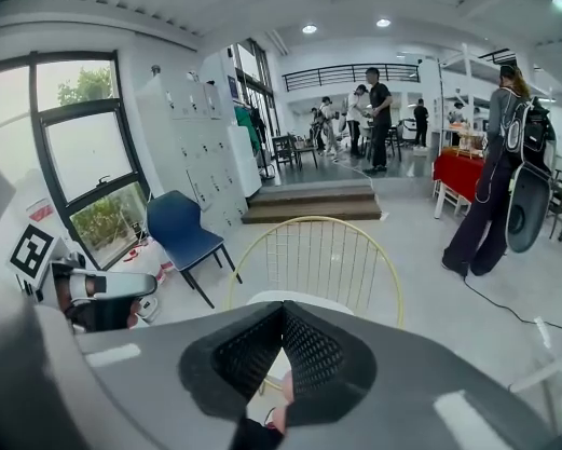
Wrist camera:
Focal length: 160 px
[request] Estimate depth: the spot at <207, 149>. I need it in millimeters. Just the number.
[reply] 1579
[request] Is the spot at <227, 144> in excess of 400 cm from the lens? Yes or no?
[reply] No.
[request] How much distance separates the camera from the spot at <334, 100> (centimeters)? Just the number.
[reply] 423.8
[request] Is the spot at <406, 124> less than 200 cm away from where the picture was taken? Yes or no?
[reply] No.
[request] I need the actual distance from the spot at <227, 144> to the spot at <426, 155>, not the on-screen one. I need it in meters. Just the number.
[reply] 4.457
